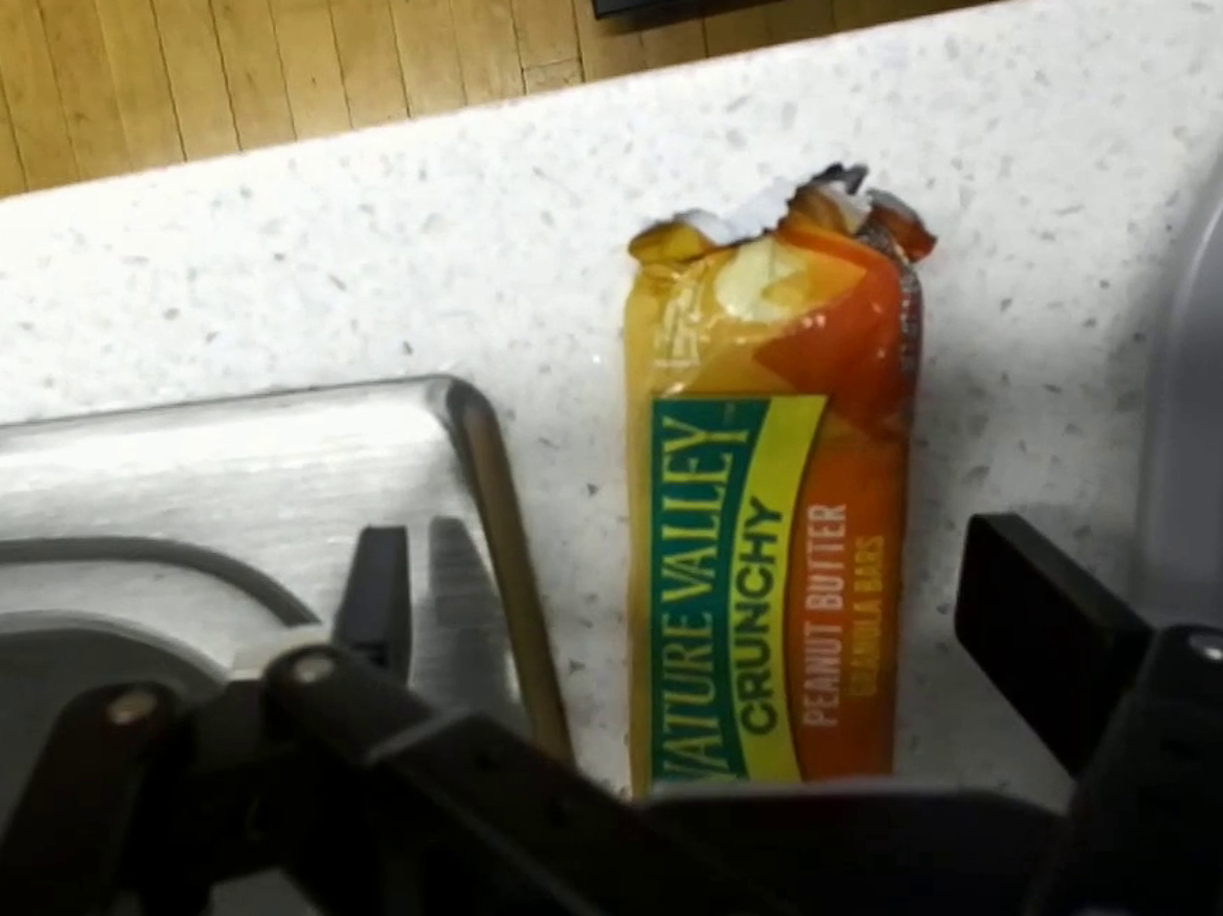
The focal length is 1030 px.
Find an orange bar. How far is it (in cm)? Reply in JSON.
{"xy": [776, 526], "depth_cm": 15.0}
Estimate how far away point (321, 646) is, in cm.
11.9
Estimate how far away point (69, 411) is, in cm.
18.7
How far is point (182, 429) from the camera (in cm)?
18.3
